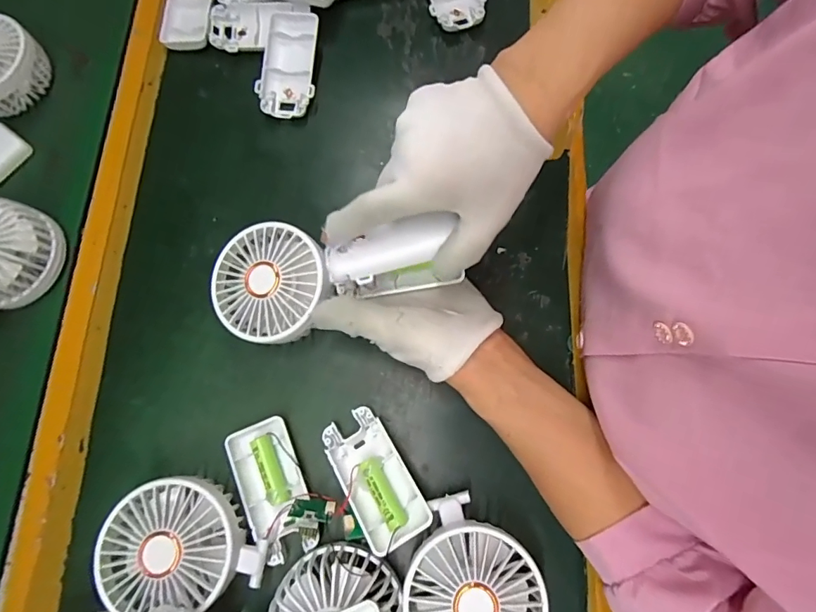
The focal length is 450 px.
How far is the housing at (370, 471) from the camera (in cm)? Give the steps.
Edges: (332, 422), (401, 546)
Actual span: about 10.1 cm
Apparent span = sqrt((401 - 332)^2 + (546 - 422)^2) = 142 px
Distance = focal length * actual span / apparent span = 450 * 10.1 / 142 = 32.0 cm
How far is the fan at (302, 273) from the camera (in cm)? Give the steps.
Edges: (210, 289), (465, 275)
Actual span: about 18.3 cm
Apparent span = sqrt((465 - 210)^2 + (289 - 275)^2) = 255 px
Distance = focal length * actual span / apparent span = 450 * 18.3 / 255 = 32.3 cm
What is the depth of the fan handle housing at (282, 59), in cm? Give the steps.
Edges: (290, 12), (284, 119)
Actual span: about 9.9 cm
Apparent span = sqrt((290 - 284)^2 + (119 - 12)^2) = 107 px
Distance = focal length * actual span / apparent span = 450 * 9.9 / 107 = 41.6 cm
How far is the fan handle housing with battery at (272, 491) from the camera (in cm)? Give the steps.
Edges: (243, 429), (284, 563)
Actual span: about 10.2 cm
Apparent span = sqrt((284 - 243)^2 + (563 - 429)^2) = 140 px
Distance = focal length * actual span / apparent span = 450 * 10.2 / 140 = 32.8 cm
